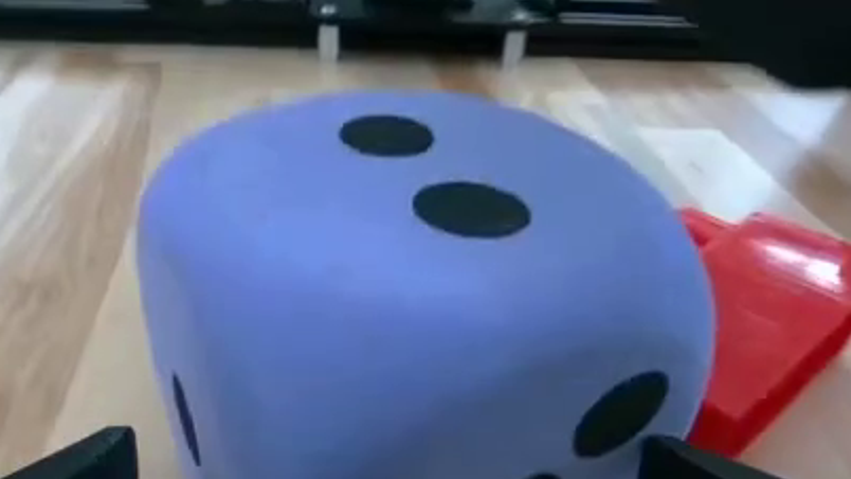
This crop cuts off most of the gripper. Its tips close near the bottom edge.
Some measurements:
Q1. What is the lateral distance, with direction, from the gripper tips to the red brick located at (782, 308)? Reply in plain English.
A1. In the left-right direction, the red brick located at (782, 308) is displaced from the claw by 10.2 centimetres right.

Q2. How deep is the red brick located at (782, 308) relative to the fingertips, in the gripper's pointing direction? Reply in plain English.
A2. Along the gripper's pointing direction, the red brick located at (782, 308) lies ahead of the fingertips by 6.7 centimetres.

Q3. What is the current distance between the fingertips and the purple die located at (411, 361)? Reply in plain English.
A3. The distance separating the purple die located at (411, 361) from the fingertips is 3.4 centimetres.

